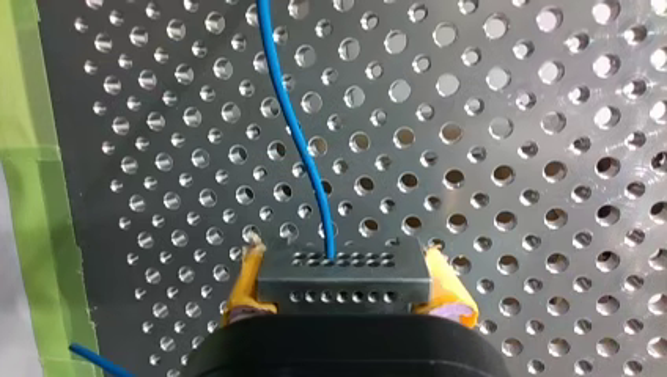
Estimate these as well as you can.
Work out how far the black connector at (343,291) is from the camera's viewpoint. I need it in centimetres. I'd say 11.3 cm.
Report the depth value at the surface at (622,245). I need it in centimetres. Roughly 20.0 cm from the viewpoint.
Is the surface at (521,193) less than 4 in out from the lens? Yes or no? no
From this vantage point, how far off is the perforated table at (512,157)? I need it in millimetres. Roughly 201 mm from the viewpoint.
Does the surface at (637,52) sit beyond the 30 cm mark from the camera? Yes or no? no
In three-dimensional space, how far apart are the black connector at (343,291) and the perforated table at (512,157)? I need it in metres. Around 0.121 m.
